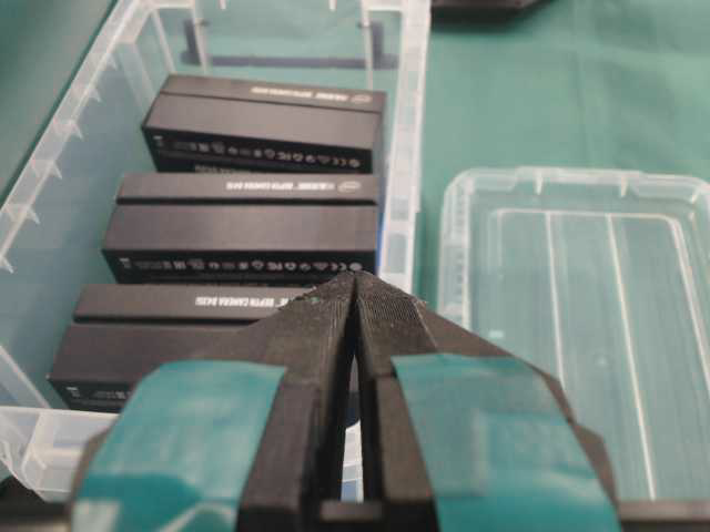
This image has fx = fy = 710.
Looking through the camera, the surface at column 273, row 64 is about 0.49 m away.
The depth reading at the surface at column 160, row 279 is 0.39 m.
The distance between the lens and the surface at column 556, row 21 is 0.68 m.
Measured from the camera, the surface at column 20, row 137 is 0.59 m away.
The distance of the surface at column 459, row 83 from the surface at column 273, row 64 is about 0.21 m.
